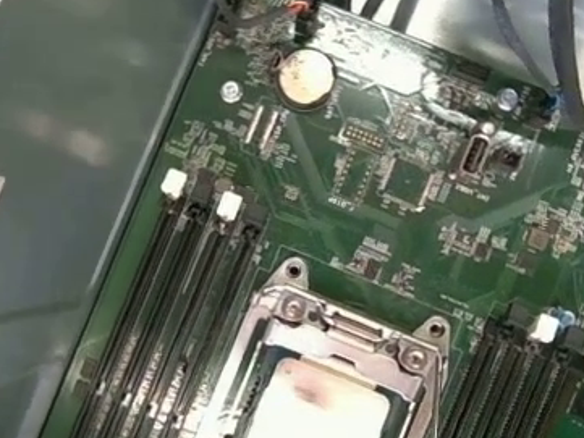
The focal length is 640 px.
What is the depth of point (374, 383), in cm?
22.6
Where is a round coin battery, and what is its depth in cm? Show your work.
Pixel: (301, 78)
Opposite edges: (306, 49), (306, 109)
Span in the image = 109 - 49 = 60 px
True span ≈ 2.2 cm
Distance from the camera = focal length * true span / span in the image = 640 * 2.2 / 60 = 23.5 cm
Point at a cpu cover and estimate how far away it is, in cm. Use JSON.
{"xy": [353, 328], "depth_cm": 22.7}
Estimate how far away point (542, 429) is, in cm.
22.5
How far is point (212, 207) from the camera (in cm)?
23.0
